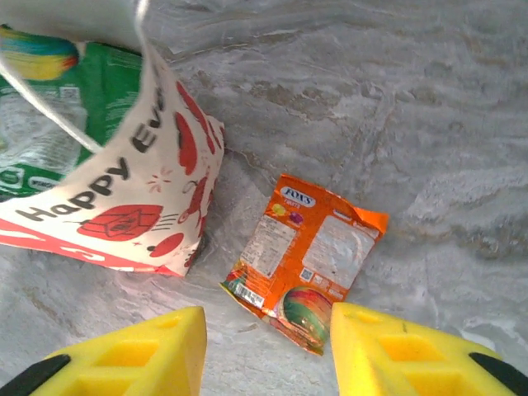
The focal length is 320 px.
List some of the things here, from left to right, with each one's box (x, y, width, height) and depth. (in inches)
white red paper bag: [0, 0, 224, 276], 8.6 in
green snack packet: [0, 34, 142, 163], 9.5 in
orange candy packet: [221, 175, 168, 180], 13.6 in

